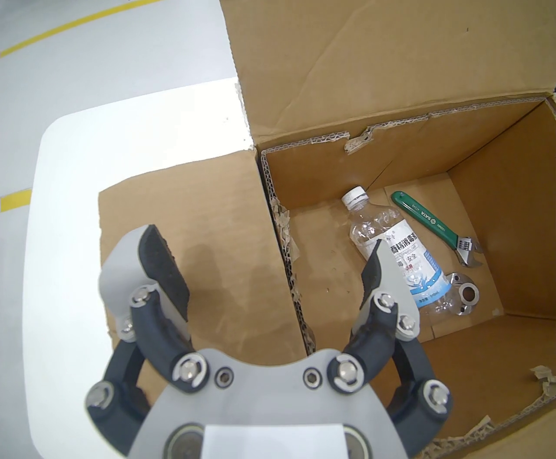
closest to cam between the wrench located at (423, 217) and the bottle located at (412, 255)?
the bottle
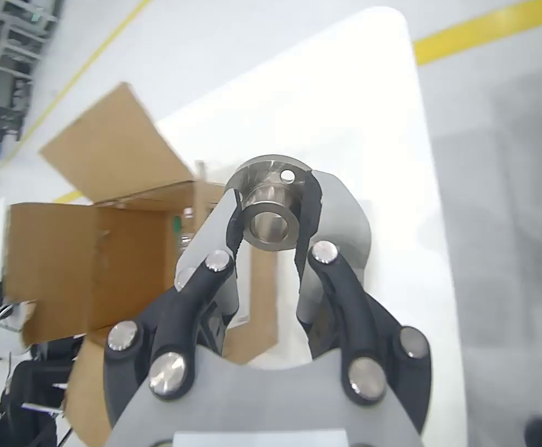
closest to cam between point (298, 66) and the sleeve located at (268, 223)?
the sleeve located at (268, 223)
